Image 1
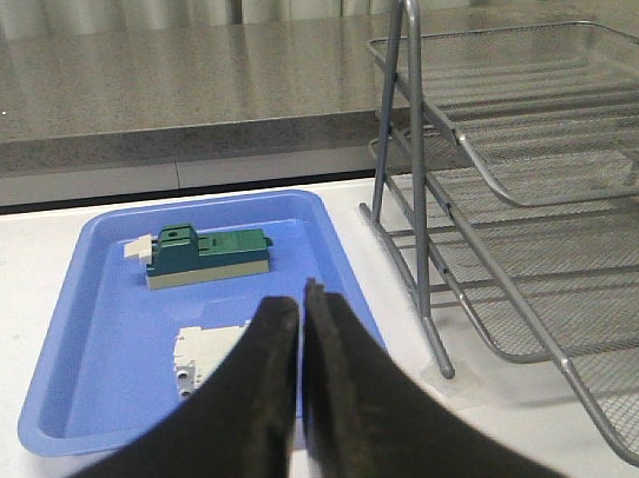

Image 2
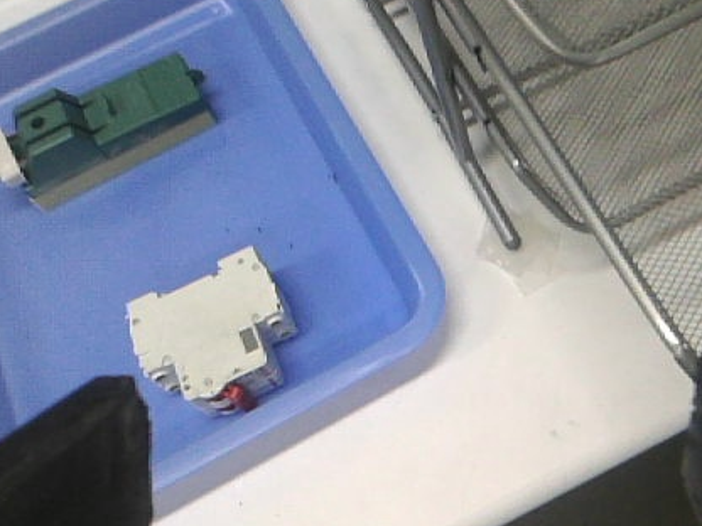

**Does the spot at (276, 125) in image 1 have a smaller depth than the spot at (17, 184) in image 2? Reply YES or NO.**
NO

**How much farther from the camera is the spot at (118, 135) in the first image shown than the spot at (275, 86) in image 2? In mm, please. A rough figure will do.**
145

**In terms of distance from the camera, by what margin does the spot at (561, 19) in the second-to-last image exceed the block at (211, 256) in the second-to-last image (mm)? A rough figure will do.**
485

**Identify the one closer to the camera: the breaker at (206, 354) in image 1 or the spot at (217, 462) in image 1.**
spot at (217, 462) in image 1

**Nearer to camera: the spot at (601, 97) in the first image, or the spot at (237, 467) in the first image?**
spot at (237, 467) in the first image

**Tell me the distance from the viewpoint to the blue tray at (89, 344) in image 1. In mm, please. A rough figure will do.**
500

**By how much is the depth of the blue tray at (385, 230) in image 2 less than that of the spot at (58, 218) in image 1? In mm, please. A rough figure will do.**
255

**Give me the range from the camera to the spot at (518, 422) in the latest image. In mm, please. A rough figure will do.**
417

